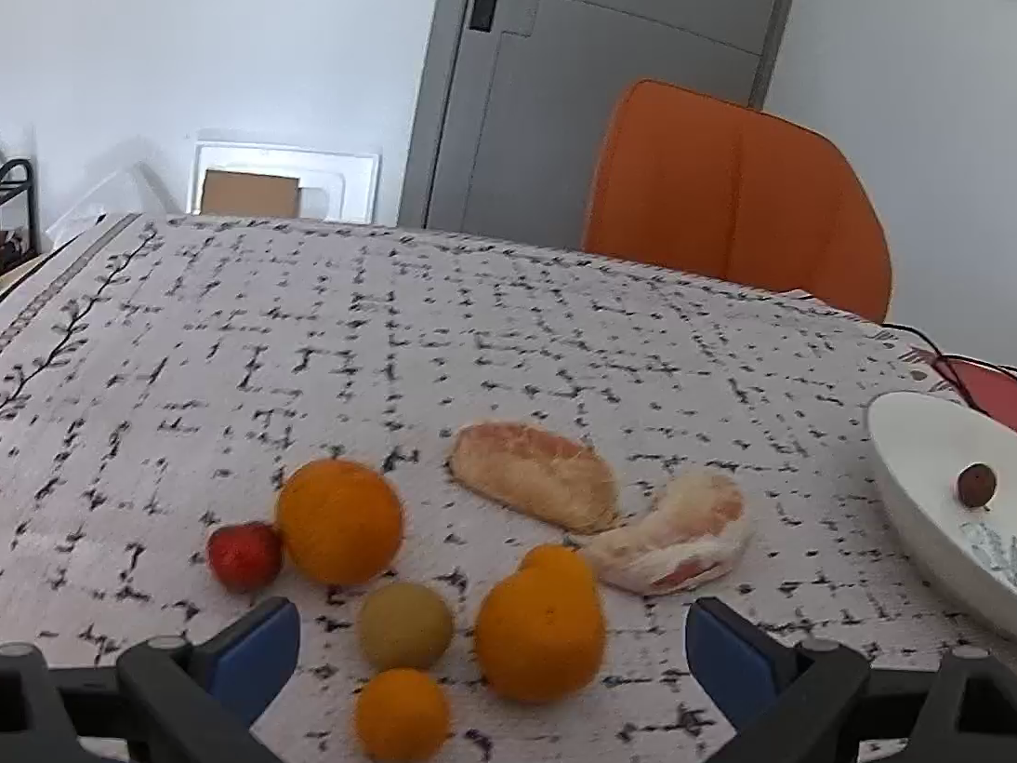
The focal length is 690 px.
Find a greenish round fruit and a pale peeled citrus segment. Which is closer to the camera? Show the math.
Greenish round fruit: at (406, 624), depth ≈ 18.4 cm
Pale peeled citrus segment: at (676, 534), depth ≈ 24.7 cm
Compare the depths: 18.4 < 24.7
Closer: greenish round fruit
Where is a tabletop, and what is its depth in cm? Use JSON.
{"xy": [411, 343], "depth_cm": 35.6}
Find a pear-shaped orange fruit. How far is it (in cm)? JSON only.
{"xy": [541, 627], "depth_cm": 18.1}
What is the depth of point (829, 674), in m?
0.09
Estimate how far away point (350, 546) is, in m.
0.20
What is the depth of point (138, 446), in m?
0.24
